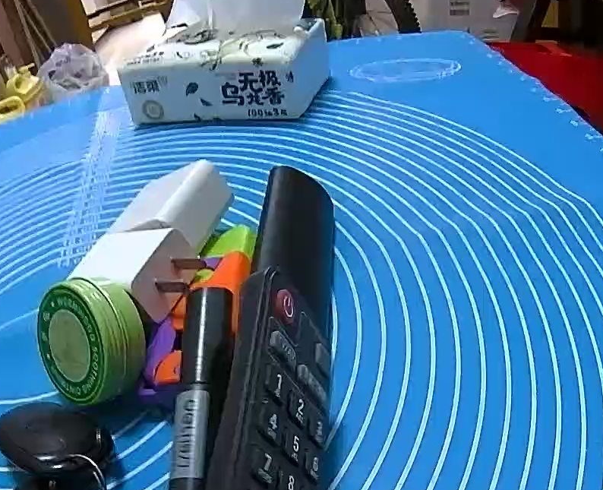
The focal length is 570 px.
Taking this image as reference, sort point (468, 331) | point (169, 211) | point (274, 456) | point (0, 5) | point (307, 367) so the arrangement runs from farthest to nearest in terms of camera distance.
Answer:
point (0, 5) → point (169, 211) → point (468, 331) → point (307, 367) → point (274, 456)

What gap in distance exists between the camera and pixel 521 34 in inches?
41.61

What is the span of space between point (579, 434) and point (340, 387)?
89mm

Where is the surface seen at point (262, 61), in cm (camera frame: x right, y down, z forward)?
(-2.2, -11.9, 35.5)

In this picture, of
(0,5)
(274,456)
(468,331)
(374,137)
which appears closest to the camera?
(274,456)

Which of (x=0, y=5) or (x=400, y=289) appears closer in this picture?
(x=400, y=289)

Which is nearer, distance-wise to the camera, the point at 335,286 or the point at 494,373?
the point at 494,373

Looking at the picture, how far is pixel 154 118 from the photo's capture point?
407 millimetres

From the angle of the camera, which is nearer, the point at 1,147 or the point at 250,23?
the point at 250,23

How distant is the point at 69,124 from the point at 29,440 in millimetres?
337

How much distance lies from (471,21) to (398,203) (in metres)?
1.192

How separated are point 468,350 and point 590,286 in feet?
0.239

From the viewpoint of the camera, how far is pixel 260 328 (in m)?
0.166

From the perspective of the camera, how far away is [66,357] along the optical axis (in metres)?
0.197

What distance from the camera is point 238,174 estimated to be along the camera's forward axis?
0.334 metres

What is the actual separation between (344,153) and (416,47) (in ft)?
0.684

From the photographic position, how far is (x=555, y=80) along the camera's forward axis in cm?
86.7

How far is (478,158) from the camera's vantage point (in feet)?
1.053

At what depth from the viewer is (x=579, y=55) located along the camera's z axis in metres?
0.851

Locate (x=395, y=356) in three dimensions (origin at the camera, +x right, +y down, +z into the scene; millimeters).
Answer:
(36, 41, 211)

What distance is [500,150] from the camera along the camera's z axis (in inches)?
12.88

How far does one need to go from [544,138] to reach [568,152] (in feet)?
0.068

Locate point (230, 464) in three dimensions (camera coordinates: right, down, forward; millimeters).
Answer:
(-16, 50, 124)
